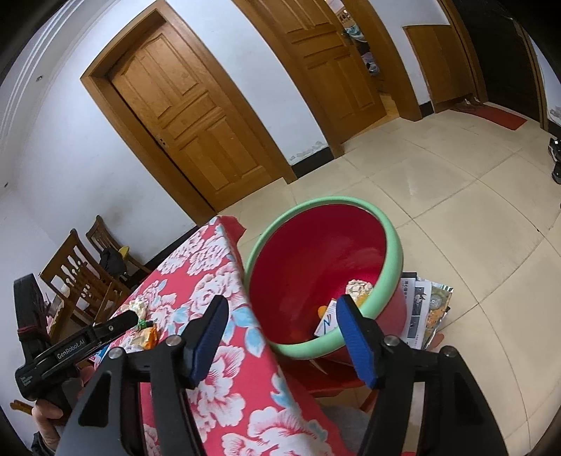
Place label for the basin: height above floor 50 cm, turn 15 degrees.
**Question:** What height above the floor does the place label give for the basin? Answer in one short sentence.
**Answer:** The label gives a height of 50 cm above the floor.

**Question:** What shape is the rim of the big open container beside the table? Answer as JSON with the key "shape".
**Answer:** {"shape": "round"}

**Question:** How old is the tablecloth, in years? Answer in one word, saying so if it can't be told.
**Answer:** Unknown

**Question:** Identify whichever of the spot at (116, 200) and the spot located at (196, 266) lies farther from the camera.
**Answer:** The spot at (116, 200).

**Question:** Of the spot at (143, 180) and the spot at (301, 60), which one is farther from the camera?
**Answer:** The spot at (143, 180).

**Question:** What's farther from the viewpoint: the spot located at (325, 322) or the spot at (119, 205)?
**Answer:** The spot at (119, 205).

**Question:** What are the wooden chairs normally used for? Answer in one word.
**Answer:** Sitting

